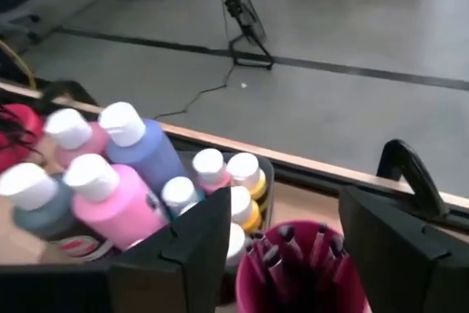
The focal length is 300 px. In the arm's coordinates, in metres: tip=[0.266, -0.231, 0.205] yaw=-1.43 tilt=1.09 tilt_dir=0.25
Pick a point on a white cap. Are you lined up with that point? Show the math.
White cap: at (120, 120)
Where the gripper would land, going straight down: (317, 303)
Gap right in the image ≈ -0.131 m
Gap up in the image ≈ 0.108 m
Image right, in the arm's axes = (cos(yaw), sin(yaw)) = (cos(-1.43), sin(-1.43)) = (0.140, -0.990)
Image up, in the arm's axes = (-sin(yaw), cos(yaw)) = (0.990, 0.140)
Move = gap right × image right + gap up × image up = -0.131 × (0.140, -0.990) + 0.108 × (0.990, 0.140) = (0.089, 0.145) m
Goal = tip + move = (0.266, -0.231) + (0.089, 0.145) = (0.355, -0.086) m
Length of the move = √(0.089² + 0.145²) = 0.170 m
Lined up (within 0.02 m)? 0.170 ≥ 0.02, so no
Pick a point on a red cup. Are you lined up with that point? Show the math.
Red cup: at (252, 295)
Where the gripper would land, going straight down: (317, 303)
Gap right in the image ≈ -0.039 m
Gap up in the image ≈ -0.004 m
Image right, in the arm's axes = (cos(yaw), sin(yaw)) = (cos(-1.43), sin(-1.43)) = (0.140, -0.990)
Image up, in the arm's axes = (-sin(yaw), cos(yaw)) = (0.990, 0.140)
Move = gap right × image right + gap up × image up = -0.039 × (0.140, -0.990) + (-0.004) × (0.990, 0.140) = (-0.009, 0.038) m
Goal = tip + move = (0.266, -0.231) + (-0.009, 0.038) = (0.257, -0.193) m
Length of the move = √((-0.009)² + 0.038²) = 0.039 m
Lined up (within 0.02 m)? 0.039 ≥ 0.02, so no
